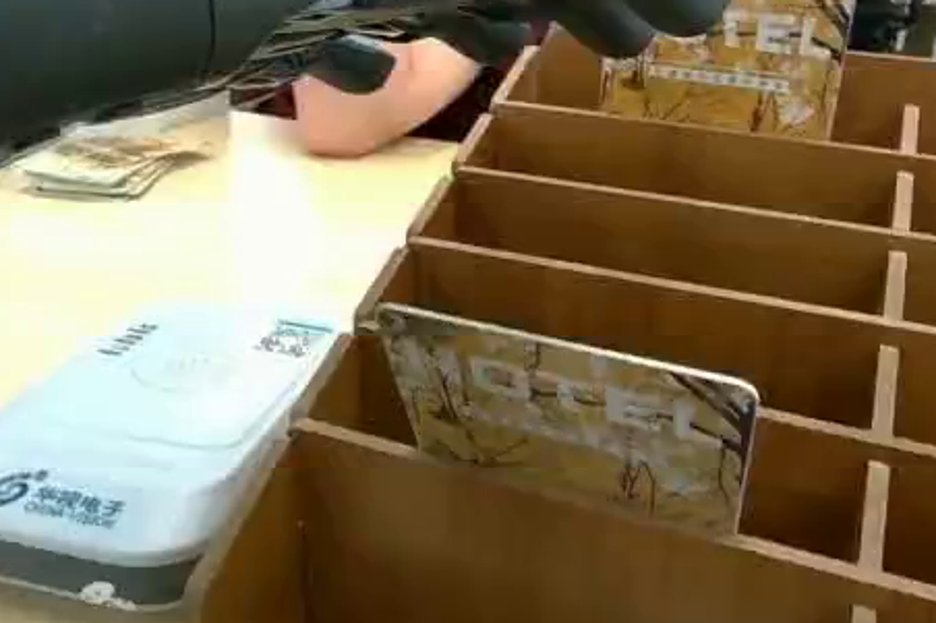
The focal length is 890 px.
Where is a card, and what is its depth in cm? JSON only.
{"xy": [609, 425], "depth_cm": 13.9}
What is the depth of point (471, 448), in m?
0.158
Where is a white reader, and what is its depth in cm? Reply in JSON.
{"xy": [73, 506], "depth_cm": 24.2}
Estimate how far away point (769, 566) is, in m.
0.141
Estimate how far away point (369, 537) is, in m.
0.171
